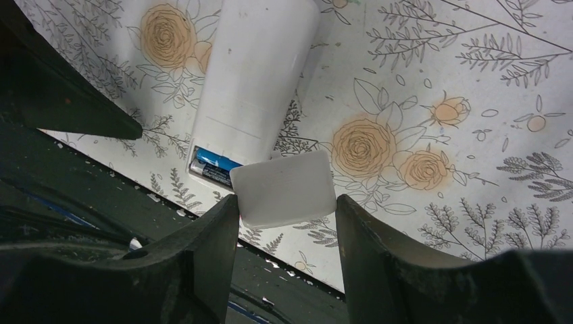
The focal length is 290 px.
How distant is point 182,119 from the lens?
0.207m

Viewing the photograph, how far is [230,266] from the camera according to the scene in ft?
0.408

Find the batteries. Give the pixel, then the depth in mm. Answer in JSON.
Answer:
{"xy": [209, 165], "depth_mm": 200}

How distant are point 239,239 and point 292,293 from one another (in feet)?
0.204

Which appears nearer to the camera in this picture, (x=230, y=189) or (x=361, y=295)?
(x=361, y=295)

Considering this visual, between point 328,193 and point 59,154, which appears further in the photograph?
point 59,154

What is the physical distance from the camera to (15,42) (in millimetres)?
141

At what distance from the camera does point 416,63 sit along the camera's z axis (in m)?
0.167

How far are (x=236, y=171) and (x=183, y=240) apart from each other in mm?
59

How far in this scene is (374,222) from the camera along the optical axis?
4.05 inches

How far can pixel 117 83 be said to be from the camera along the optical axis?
0.208m

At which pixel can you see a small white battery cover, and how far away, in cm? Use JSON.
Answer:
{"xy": [284, 185], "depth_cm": 14.3}

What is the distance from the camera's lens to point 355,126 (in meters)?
0.185

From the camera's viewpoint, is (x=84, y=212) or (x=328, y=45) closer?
(x=328, y=45)

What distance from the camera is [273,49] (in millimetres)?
163

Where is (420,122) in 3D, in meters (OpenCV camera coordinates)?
(0.080, -0.026, 0.177)

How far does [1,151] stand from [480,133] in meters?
0.368

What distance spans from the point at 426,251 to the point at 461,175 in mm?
130

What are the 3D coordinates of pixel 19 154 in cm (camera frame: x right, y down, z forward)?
(-22.9, -0.9, 24.5)
